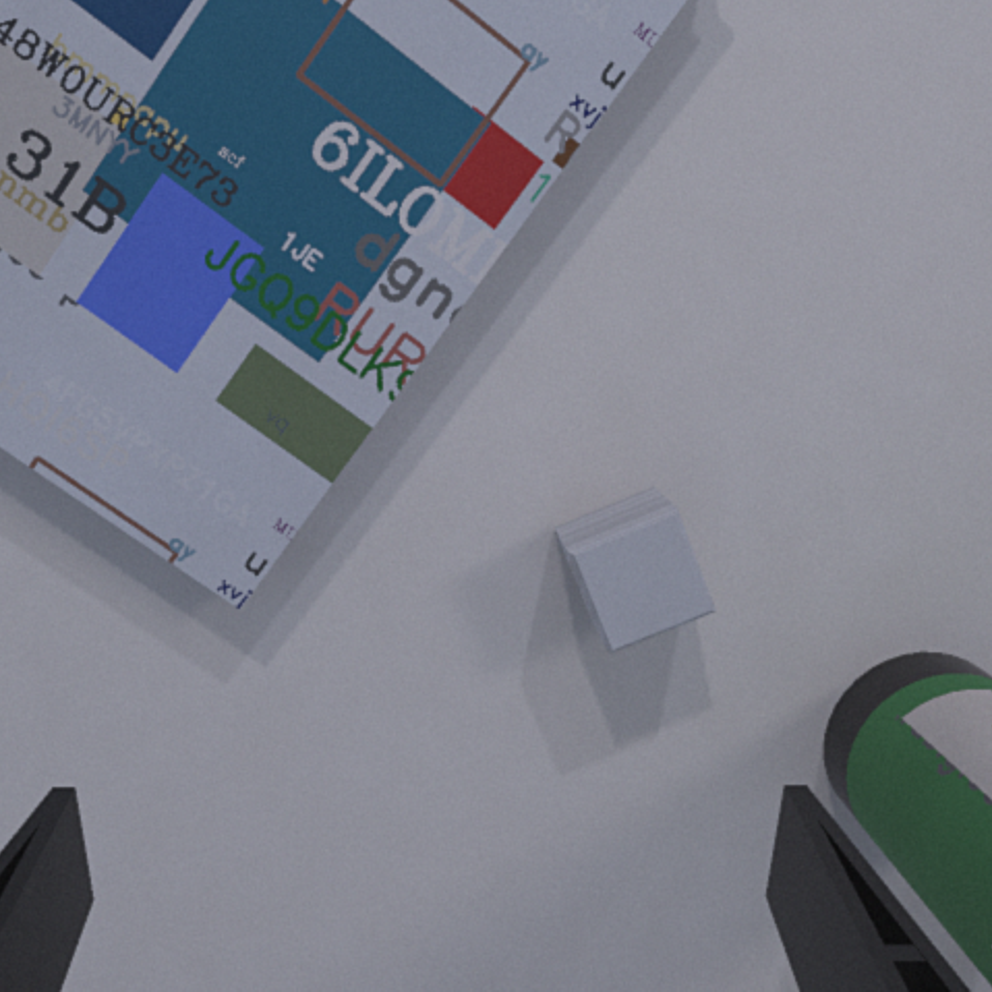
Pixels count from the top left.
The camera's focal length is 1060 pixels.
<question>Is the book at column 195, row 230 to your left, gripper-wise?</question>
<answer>yep</answer>
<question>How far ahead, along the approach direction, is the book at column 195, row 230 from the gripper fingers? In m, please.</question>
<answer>0.130 metres or so.</answer>
